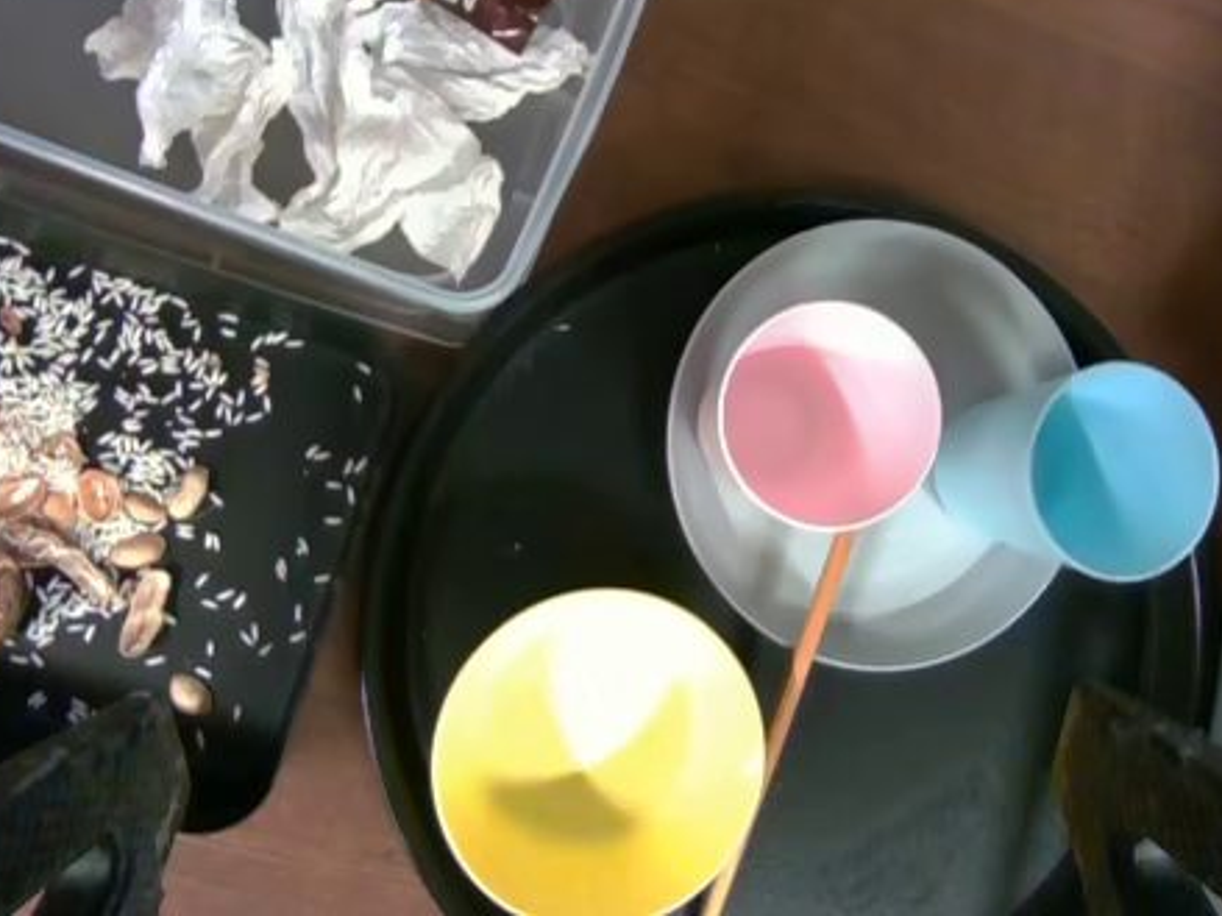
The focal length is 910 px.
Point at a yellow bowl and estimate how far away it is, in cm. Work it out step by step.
Pixel: (599, 730)
Edge pixels: (432, 753), (764, 753)
Apparent span = 764 - 432 = 332 px
Actual span ≈ 12.2 cm
Depth = focal length * actual span / apparent span = 910 * 12.2 / 332 = 33.4 cm
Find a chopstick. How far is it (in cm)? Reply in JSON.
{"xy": [814, 622], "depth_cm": 35.7}
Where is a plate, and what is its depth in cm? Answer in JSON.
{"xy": [939, 586], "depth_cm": 39.1}
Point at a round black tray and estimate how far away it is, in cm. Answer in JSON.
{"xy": [908, 828], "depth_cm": 38.6}
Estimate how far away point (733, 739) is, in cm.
33.4
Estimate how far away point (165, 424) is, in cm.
34.7
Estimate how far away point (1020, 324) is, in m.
0.39
